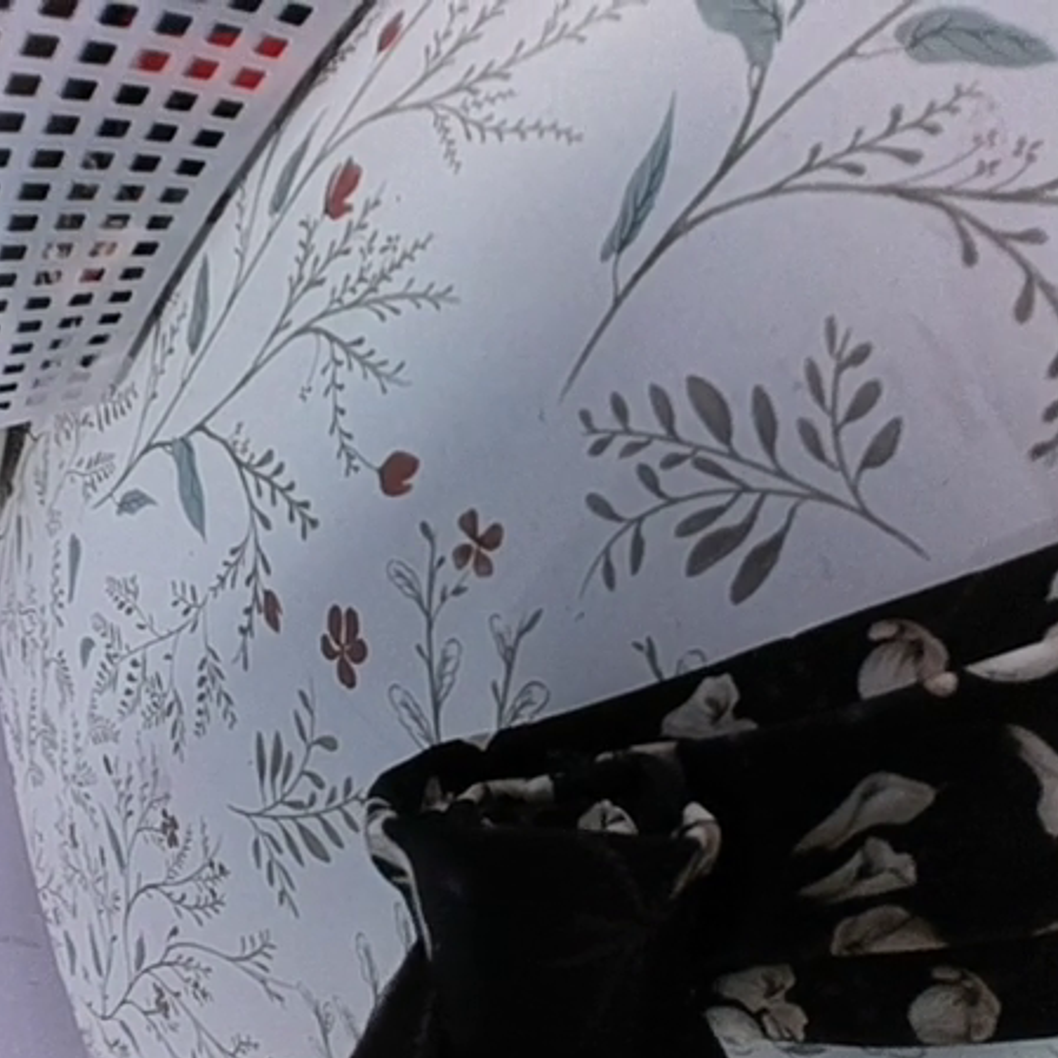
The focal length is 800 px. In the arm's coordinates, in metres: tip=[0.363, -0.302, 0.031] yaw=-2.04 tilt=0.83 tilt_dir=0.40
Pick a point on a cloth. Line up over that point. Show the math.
Cloth: pixel (979, 811)
Where the gripper would land: (658, 899)
Offset right in the image ≈ 0.050 m
Offset up in the image ≈ 0.022 m
Image right, in the arm's axes = (cos(yaw), sin(yaw)) = (cos(-2.04), sin(-2.04)) = (-0.452, -0.892)
Image up, in the arm's axes = (-sin(yaw), cos(yaw)) = (0.892, -0.452)
Move = offset right * image right + offset up * image up = 0.050 * (-0.452, -0.892) + 0.022 * (0.892, -0.452) = (-0.003, -0.055) m
Goal = tip + move = (0.363, -0.302) + (-0.003, -0.055) = (0.360, -0.357) m
Distance to move = sqrt((-0.003)^2 + (-0.055)^2) = 0.055 m
Lined up already (within 0.02 m)? 0.055 >= 0.02, so no
